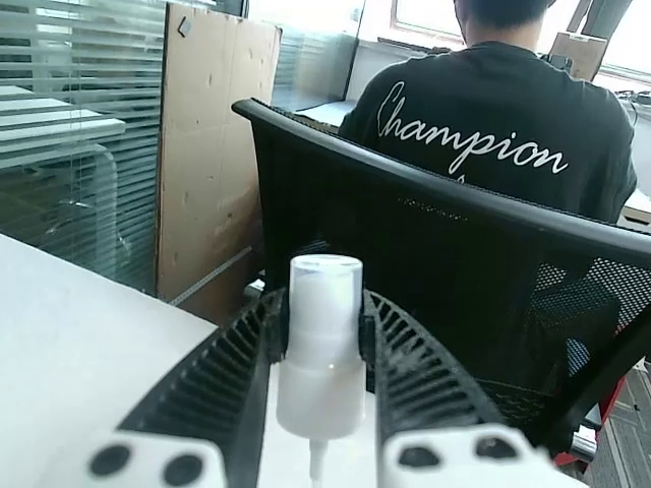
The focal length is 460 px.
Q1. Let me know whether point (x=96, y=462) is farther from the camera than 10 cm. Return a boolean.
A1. False

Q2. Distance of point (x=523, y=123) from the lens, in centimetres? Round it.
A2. 60 cm.

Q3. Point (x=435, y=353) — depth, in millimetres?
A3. 105 mm.

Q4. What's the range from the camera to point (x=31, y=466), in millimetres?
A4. 341 mm.

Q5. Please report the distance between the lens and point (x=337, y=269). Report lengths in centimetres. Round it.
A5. 13 cm.

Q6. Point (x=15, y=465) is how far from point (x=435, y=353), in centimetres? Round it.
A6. 38 cm.

